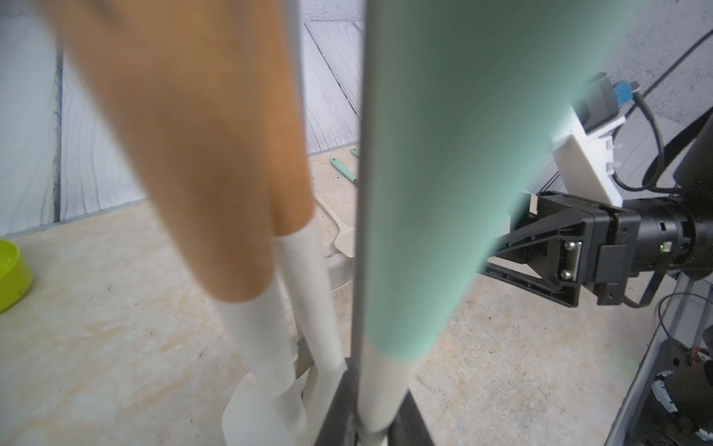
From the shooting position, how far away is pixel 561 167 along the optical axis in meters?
0.200

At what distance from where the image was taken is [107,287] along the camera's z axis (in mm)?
346

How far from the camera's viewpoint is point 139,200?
1.518ft

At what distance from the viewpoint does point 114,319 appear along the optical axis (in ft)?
1.048

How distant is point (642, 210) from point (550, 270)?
0.254 feet

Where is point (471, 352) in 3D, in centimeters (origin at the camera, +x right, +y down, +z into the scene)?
(14.4, 14.8, 34.0)

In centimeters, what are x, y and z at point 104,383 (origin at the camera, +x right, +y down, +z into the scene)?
(-28.9, 15.1, 27.5)

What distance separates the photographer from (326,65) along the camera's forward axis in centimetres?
57.8

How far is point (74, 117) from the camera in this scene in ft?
1.246

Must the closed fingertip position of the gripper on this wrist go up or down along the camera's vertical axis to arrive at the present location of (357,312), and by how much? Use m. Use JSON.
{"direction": "up", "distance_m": 0.029}

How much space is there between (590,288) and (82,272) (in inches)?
23.65

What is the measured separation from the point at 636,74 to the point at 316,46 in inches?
24.41

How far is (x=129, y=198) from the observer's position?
46.0 centimetres

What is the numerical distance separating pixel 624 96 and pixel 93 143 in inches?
26.16

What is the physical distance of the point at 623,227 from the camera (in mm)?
166

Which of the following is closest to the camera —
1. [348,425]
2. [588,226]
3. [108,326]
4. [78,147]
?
[348,425]

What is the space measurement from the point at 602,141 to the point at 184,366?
17.84 inches

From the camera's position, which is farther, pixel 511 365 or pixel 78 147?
pixel 78 147

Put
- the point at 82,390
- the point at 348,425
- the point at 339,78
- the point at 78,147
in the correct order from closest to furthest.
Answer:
the point at 348,425
the point at 82,390
the point at 78,147
the point at 339,78

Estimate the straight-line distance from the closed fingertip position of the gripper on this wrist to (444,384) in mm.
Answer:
266

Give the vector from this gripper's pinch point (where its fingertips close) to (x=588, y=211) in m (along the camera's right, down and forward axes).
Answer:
(0.155, -0.067, 0.078)

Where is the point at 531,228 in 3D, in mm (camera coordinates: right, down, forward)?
(125, -6, 186)

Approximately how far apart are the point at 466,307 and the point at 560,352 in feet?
0.445

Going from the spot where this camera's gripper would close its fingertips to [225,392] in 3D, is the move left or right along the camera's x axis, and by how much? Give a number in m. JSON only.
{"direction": "left", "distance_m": 0.158}

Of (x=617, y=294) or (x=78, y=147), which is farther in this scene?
(x=78, y=147)

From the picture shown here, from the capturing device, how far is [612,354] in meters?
0.364

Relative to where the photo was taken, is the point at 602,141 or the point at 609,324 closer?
the point at 602,141
